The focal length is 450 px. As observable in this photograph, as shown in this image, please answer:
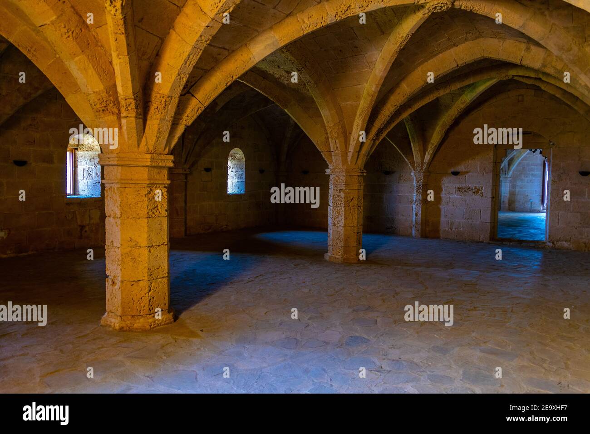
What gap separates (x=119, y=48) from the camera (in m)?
3.64

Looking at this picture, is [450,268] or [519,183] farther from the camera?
[519,183]

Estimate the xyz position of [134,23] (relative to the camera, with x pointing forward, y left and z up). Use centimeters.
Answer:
(368, 132, 159)

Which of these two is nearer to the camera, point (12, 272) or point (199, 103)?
point (199, 103)

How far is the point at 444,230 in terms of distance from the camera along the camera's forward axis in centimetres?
1091

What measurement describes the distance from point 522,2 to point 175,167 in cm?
761

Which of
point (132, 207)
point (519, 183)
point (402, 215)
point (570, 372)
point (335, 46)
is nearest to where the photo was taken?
point (570, 372)

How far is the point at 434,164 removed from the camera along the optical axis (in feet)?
35.7

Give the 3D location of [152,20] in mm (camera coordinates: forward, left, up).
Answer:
(3785, 1204, 1665)

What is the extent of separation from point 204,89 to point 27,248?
17.6 ft

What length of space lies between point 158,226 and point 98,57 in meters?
1.54

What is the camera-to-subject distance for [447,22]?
18.5ft

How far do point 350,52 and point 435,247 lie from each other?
4.94 metres

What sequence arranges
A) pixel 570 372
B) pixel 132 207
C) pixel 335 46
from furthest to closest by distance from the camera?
pixel 335 46
pixel 132 207
pixel 570 372

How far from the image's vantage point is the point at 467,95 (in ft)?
30.3

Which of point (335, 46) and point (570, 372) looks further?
point (335, 46)

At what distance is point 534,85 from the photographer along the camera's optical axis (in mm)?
9203

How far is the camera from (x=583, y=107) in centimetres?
838

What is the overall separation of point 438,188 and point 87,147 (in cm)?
791

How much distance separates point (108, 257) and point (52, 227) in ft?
15.9

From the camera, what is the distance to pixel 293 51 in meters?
6.11

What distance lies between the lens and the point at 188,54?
394 cm
